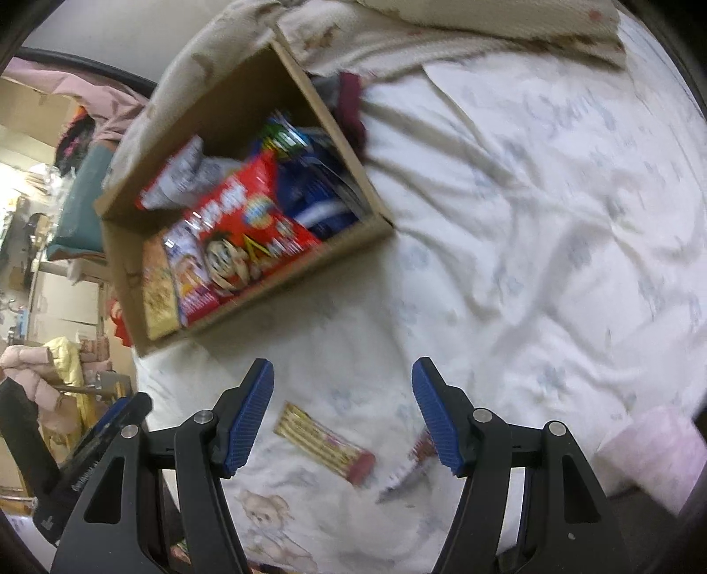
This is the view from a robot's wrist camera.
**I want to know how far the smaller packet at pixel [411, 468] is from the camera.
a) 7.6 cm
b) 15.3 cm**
b

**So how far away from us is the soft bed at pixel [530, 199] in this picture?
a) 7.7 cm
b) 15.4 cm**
b

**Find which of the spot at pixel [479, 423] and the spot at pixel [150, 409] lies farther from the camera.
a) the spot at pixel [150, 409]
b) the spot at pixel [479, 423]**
a

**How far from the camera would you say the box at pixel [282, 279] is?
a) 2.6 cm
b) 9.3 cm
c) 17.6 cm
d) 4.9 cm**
c

